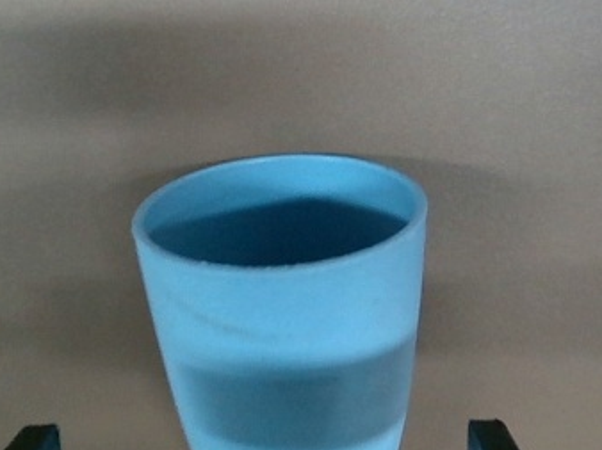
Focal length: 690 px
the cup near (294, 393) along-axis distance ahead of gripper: 15 millimetres
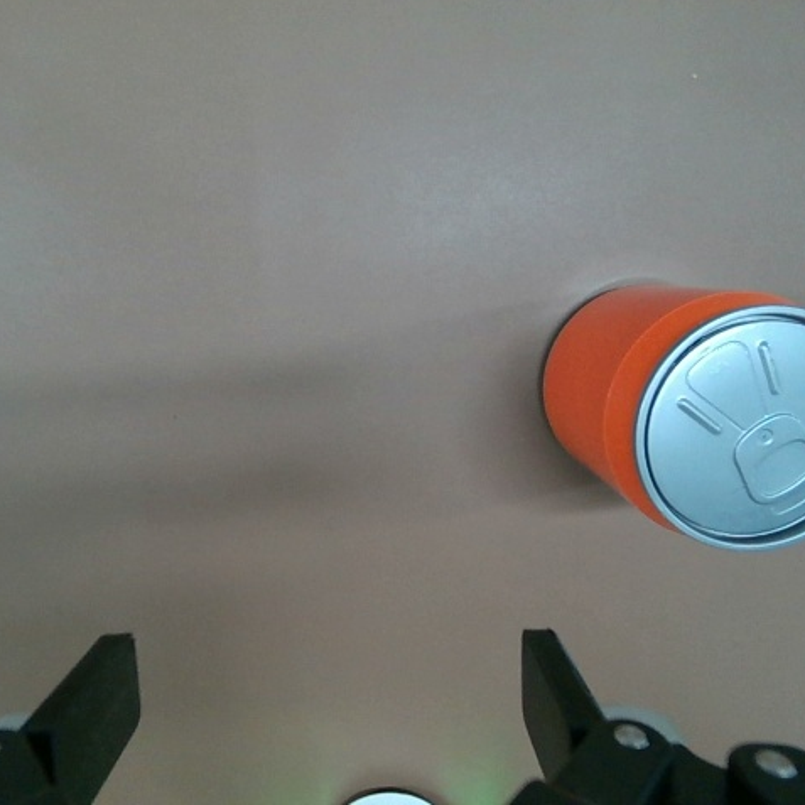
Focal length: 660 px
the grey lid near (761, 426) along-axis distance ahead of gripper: 263 millimetres
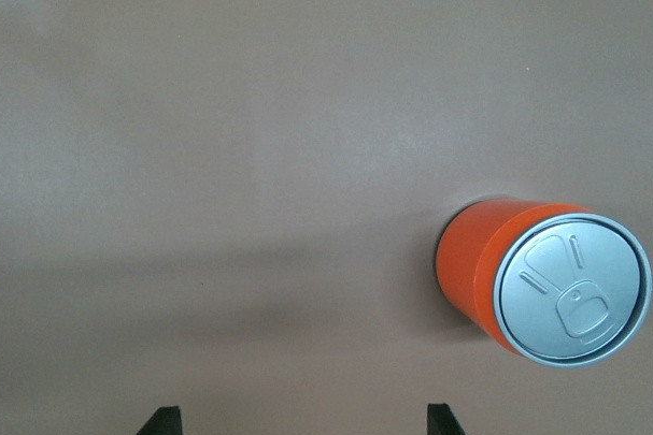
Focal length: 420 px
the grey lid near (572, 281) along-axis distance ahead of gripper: 265 millimetres
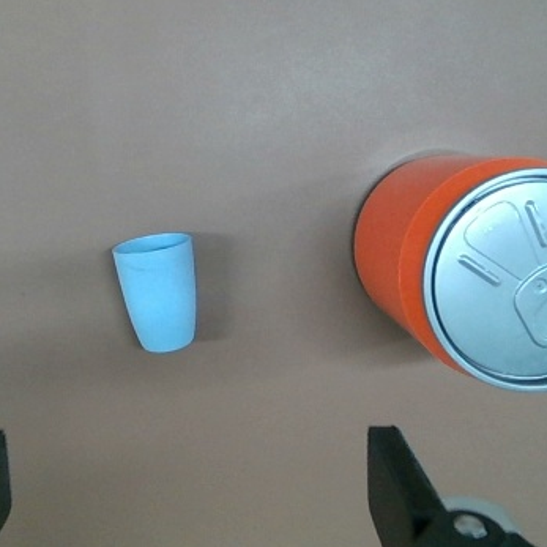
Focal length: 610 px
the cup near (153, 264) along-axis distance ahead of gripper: 414 millimetres
